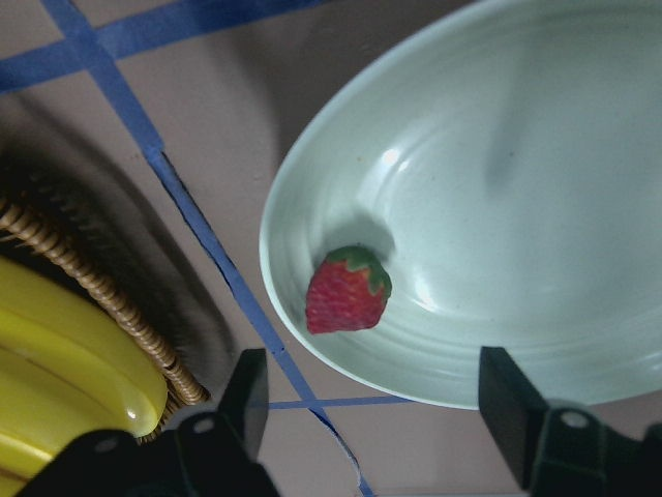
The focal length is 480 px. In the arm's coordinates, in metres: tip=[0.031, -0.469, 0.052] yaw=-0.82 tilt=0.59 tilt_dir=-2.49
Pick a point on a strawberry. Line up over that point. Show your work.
Strawberry: at (348, 294)
Going straight down, the gripper lands at: (376, 282)
Error right in the picture ≈ -0.011 m
Error up in the picture ≈ -0.002 m
Picture right, in the arm's axes = (cos(yaw), sin(yaw)) = (cos(-0.82), sin(-0.82)) = (0.682, -0.731)
Picture up, in the arm's axes = (-sin(yaw), cos(yaw)) = (0.731, 0.682)
Move = error right · picture right + error up · picture up = -0.011 · (0.682, -0.731) + (-0.002) · (0.731, 0.682) = (-0.009, 0.007) m
New position = tip + move = (0.031, -0.469) + (-0.009, 0.007) = (0.022, -0.462) m
Distance to move = √((-0.009)² + 0.007²) = 0.011 m
Already lined up (within 0.02 m)? 0.011 < 0.02, so yes
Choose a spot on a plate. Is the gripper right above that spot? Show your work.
Plate: at (490, 155)
Going straight down, the gripper lands at: (376, 282)
Error right in the picture ≈ 0.034 m
Error up in the picture ≈ 0.053 m
Picture right, in the arm's axes = (cos(yaw), sin(yaw)) = (cos(-0.82), sin(-0.82)) = (0.682, -0.731)
Picture up, in the arm's axes = (-sin(yaw), cos(yaw)) = (0.731, 0.682)
Move = error right · picture right + error up · picture up = 0.034 · (0.682, -0.731) + 0.053 · (0.731, 0.682) = (0.062, 0.011) m
New position = tip + move = (0.031, -0.469) + (0.062, 0.011) = (0.093, -0.458) m
Distance to move = √(0.062² + 0.011²) = 0.063 m
Lined up (within 0.02 m)? 0.063 ≥ 0.02, so no
